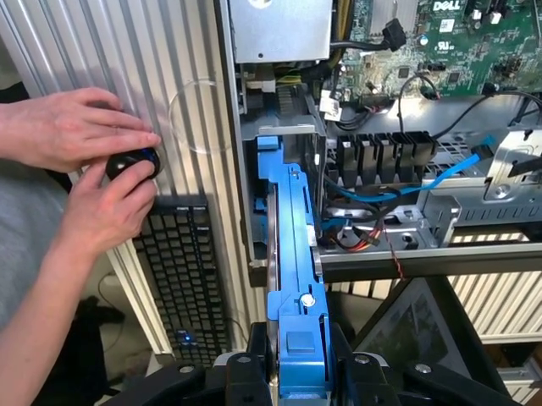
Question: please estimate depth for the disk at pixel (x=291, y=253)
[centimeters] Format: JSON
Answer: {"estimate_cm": 15.0}

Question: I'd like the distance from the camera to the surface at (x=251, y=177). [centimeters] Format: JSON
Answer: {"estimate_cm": 34.3}

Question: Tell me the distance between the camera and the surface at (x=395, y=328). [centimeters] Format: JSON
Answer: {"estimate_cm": 47.8}

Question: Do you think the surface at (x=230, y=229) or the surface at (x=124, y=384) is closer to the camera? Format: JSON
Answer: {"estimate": "surface at (x=230, y=229)"}

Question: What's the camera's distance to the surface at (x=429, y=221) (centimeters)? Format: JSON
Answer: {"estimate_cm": 37.0}

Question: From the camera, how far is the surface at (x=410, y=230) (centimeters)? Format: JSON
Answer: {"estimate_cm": 36.8}

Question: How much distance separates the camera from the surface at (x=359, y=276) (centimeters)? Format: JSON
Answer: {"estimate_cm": 34.5}

